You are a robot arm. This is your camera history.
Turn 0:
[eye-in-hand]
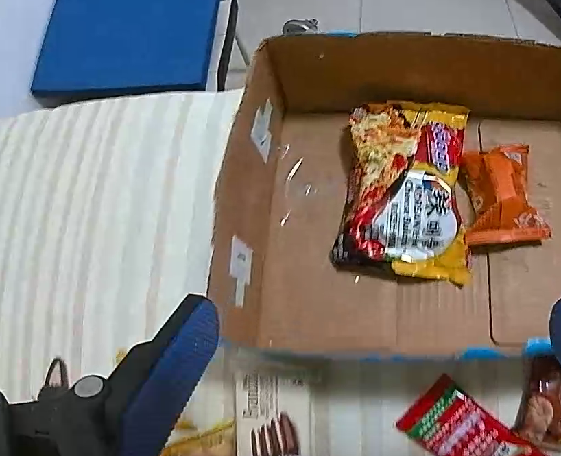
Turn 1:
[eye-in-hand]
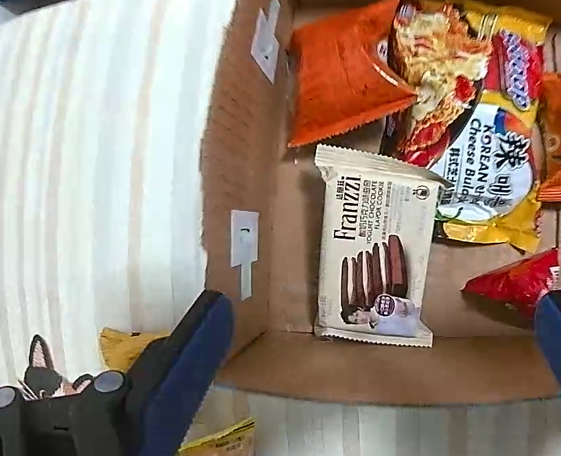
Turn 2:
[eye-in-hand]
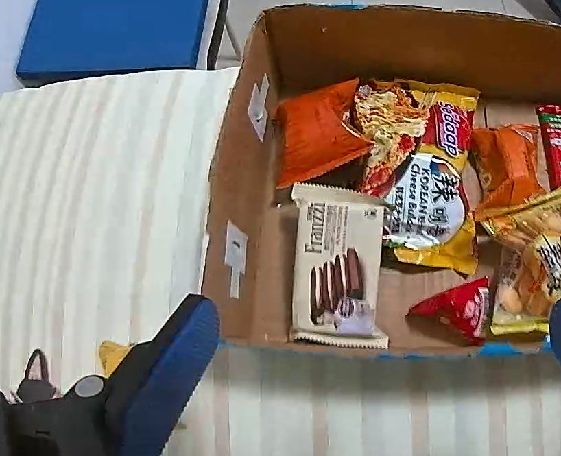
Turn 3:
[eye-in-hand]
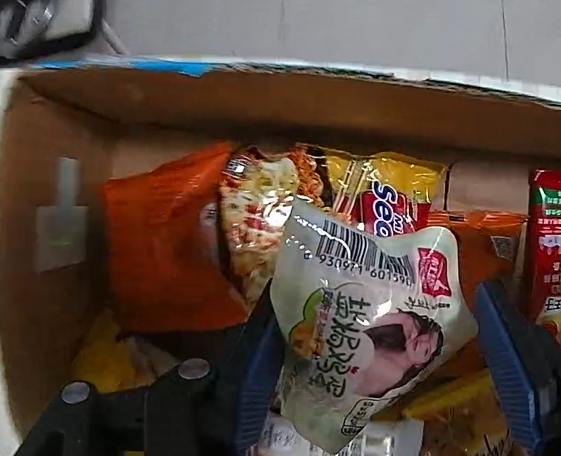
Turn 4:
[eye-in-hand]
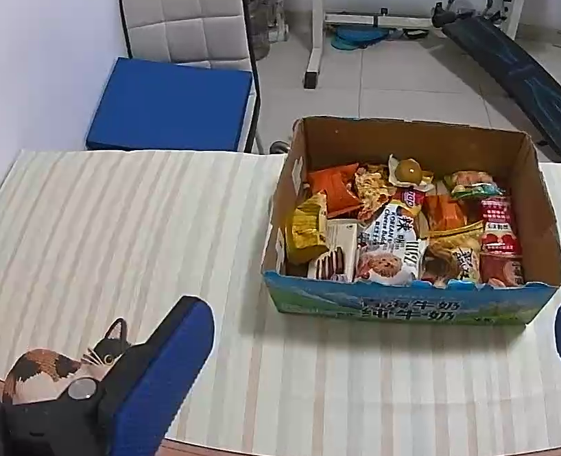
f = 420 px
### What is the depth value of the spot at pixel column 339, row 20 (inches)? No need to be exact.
About 80 inches.

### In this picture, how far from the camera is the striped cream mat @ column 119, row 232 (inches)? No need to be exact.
About 25 inches.

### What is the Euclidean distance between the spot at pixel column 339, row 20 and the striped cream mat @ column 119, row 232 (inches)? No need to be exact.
About 73 inches.

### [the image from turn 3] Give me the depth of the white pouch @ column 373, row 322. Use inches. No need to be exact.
About 4 inches.

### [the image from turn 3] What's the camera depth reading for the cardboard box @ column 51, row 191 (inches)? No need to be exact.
About 7 inches.

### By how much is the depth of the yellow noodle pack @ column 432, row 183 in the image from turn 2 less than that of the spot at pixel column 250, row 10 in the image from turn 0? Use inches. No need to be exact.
48 inches.

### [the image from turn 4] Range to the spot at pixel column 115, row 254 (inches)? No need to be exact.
About 24 inches.

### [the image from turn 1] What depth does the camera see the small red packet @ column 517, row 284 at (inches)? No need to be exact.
About 9 inches.

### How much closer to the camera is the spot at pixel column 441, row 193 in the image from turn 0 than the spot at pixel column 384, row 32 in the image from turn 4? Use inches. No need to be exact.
67 inches.

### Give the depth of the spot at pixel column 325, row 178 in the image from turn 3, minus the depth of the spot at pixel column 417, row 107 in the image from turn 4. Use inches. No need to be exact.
-61 inches.

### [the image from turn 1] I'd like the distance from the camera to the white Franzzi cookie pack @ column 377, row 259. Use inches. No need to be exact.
About 9 inches.

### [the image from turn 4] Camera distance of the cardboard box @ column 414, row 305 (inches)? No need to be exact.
About 17 inches.

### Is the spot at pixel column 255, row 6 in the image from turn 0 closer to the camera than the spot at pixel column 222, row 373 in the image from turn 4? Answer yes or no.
No.

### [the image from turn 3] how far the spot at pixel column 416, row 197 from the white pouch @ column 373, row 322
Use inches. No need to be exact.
About 5 inches.

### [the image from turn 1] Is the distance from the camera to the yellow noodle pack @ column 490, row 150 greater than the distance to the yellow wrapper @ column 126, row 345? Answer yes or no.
No.

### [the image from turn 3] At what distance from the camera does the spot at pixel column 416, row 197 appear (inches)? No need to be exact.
About 8 inches.

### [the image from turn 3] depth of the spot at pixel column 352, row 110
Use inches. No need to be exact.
About 6 inches.

